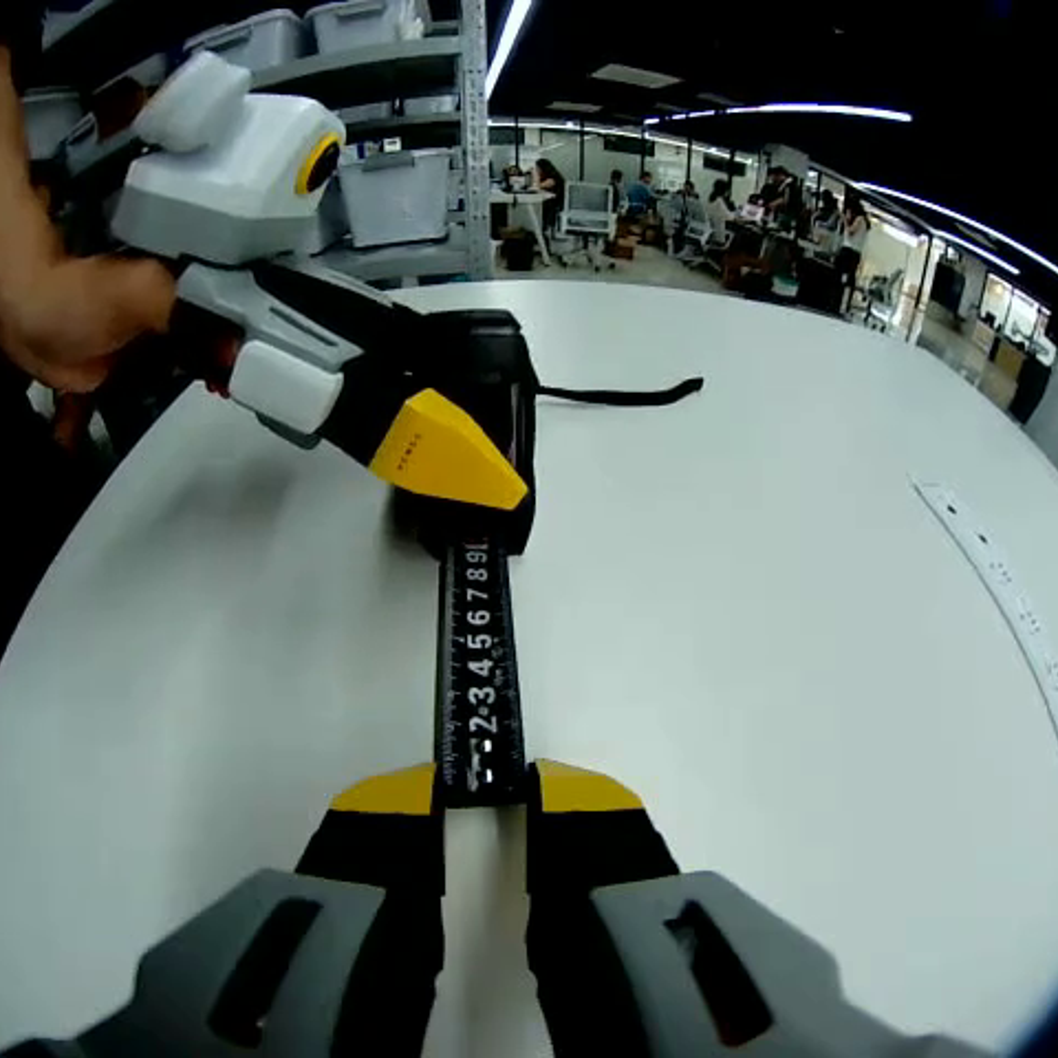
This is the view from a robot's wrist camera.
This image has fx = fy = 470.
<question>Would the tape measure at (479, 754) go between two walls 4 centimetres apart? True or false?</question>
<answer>true</answer>
